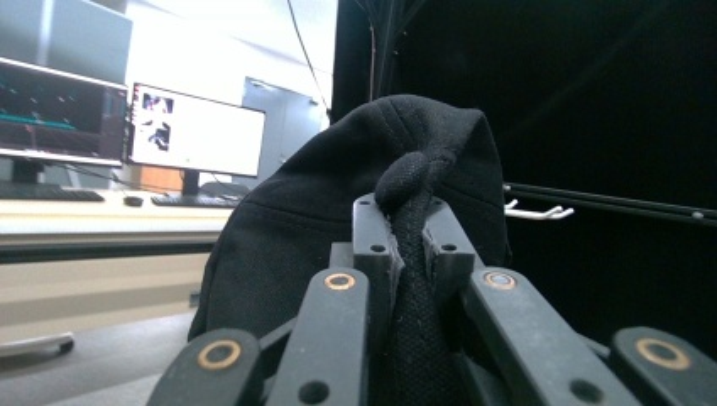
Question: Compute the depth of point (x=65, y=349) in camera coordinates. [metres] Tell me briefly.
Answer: Point (x=65, y=349) has a depth from the camera of 1.575 metres.

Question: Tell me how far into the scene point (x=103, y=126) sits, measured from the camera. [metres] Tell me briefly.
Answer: Looking through the camera, point (x=103, y=126) is about 1.540 metres away.

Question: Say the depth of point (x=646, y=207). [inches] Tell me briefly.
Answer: The camera is separated from point (x=646, y=207) by 37.6 inches.

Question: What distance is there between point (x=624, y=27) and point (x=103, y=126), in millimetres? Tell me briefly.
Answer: The distance separating point (x=624, y=27) and point (x=103, y=126) is roughly 1883 millimetres.

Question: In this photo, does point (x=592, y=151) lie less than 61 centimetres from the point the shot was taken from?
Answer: No.

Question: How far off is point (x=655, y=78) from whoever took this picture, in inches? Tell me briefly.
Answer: Along the camera's viewing axis, point (x=655, y=78) is 36.9 inches out.

